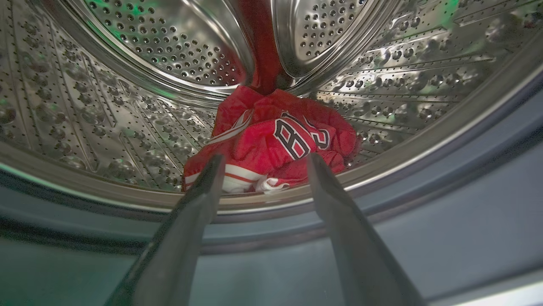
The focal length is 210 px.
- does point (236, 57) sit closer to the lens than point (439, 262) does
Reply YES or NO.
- NO
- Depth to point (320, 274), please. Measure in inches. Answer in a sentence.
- The distance from the camera to point (320, 274) is 5.6 inches.
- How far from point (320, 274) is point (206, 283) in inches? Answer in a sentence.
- The distance separating point (206, 283) and point (320, 274) is roughly 3.0 inches.
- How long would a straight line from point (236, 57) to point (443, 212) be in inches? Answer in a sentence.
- The segment joining point (236, 57) and point (443, 212) has a length of 14.5 inches.
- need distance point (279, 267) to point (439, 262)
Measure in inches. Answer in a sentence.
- The segment joining point (279, 267) and point (439, 262) has a length of 3.9 inches.
